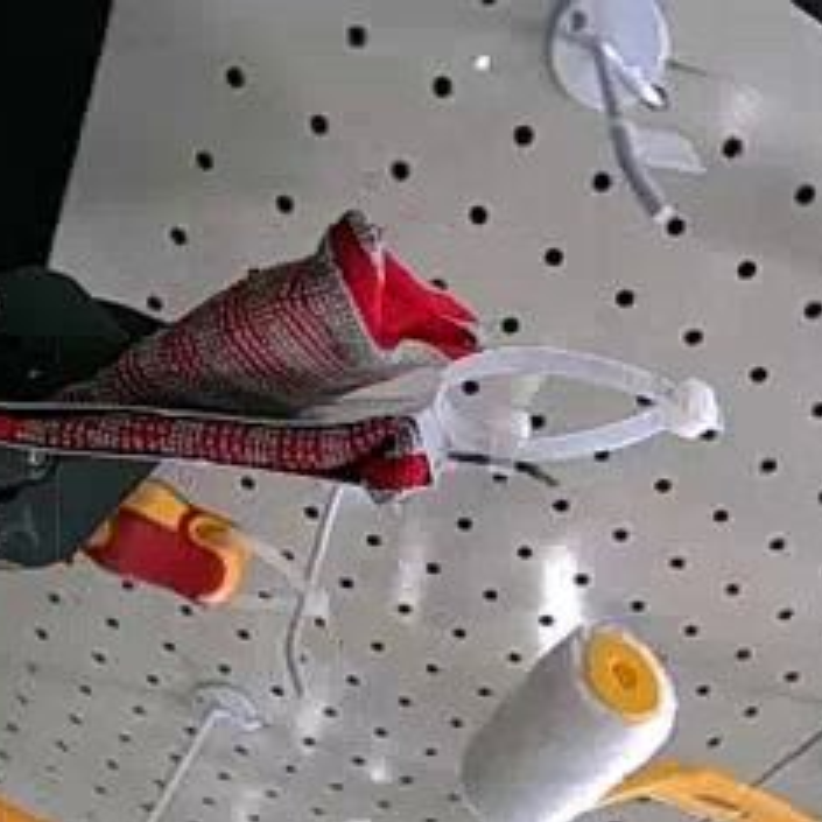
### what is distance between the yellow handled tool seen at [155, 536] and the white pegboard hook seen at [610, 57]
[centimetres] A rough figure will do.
Just about 20 cm.

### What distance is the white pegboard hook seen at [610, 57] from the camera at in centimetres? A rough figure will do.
That's 22 cm.

